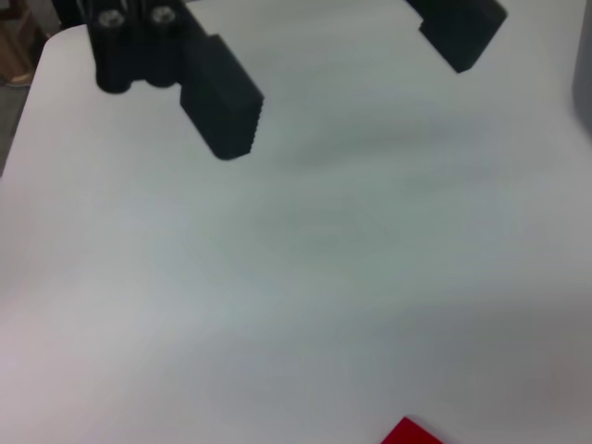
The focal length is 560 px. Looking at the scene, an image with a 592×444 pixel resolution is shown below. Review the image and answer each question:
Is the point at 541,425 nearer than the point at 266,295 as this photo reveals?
Yes

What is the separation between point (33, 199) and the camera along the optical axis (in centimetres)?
34.8

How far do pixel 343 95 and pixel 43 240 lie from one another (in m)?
0.21

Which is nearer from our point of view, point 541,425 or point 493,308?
point 541,425

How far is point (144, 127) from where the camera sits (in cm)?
39.1

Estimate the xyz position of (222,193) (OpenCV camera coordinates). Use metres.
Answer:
(-0.047, -0.019, 0.328)

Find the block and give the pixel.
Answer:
(411, 433)

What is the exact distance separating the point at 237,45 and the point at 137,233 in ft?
0.70

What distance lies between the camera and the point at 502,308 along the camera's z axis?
246 mm

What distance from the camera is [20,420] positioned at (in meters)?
0.24

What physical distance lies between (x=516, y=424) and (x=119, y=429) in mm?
156

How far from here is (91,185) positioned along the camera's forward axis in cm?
35.1

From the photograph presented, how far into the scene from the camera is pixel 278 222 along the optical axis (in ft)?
1.00

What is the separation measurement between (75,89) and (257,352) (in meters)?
0.30

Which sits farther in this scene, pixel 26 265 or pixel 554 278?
pixel 26 265

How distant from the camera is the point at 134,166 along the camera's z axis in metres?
0.36

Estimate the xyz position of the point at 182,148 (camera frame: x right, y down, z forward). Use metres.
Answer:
(-0.078, -0.050, 0.367)

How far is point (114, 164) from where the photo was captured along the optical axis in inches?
14.34
